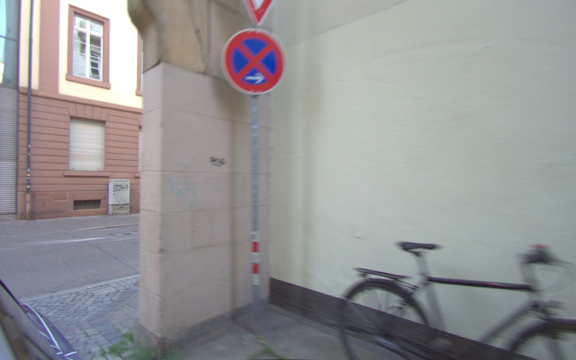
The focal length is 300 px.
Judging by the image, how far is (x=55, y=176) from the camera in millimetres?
11773

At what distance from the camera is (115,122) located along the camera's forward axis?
1331cm

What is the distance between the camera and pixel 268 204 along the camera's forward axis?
11.3 feet

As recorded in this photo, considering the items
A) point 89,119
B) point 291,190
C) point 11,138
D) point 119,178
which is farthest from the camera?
point 119,178

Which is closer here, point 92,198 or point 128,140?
point 92,198

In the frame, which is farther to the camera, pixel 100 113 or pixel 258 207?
pixel 100 113

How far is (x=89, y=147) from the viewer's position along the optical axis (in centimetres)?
1281

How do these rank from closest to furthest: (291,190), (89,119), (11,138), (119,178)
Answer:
(291,190) → (11,138) → (89,119) → (119,178)

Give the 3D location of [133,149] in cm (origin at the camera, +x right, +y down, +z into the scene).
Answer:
(-698, -132, 1394)

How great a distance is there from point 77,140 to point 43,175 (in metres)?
1.85

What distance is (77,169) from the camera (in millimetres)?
12498

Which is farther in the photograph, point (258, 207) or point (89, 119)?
point (89, 119)

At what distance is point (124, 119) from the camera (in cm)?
1359

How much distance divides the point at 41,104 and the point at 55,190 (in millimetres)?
3240

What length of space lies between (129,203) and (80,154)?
9.20 feet

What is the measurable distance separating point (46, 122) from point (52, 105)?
0.69 m

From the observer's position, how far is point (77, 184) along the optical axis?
12314 mm

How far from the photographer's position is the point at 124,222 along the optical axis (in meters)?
12.0

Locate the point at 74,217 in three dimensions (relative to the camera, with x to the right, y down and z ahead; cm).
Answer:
(-852, 151, 1221)

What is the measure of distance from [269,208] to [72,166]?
12415 millimetres

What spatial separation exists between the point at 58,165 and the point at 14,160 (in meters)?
1.30

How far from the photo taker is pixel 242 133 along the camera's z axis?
3.17m

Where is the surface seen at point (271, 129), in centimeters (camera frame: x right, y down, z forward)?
(-14, -55, 343)
